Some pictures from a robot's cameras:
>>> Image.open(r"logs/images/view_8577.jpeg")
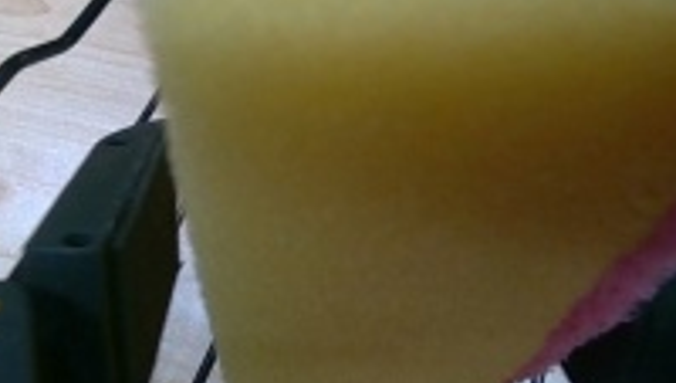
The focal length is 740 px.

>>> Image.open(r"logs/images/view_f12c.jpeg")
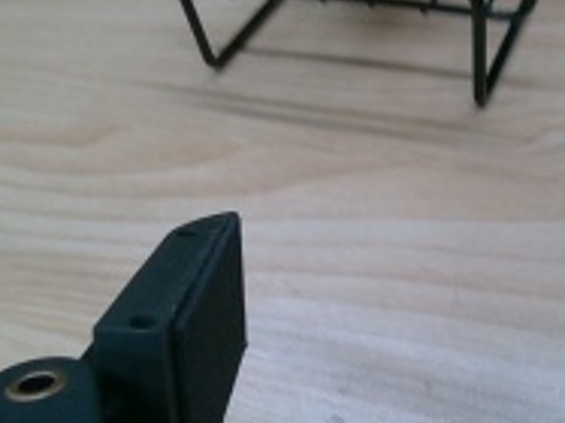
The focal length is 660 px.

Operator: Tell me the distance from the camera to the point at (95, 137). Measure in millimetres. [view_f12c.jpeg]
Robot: 253
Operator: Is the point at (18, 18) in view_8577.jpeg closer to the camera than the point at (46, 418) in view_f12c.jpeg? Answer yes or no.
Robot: no
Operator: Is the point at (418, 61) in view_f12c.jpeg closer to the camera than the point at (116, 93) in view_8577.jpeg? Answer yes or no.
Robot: no
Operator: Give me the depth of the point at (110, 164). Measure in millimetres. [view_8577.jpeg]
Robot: 92
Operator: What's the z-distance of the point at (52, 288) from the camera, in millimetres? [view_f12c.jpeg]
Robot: 203
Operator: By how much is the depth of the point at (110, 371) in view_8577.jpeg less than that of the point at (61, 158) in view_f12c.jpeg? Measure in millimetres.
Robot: 173
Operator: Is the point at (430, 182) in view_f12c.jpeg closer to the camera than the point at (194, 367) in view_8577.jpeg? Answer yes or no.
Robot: no
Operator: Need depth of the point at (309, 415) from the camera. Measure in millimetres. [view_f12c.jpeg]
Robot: 154
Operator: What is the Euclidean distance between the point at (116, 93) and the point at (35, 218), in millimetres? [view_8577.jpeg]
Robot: 41
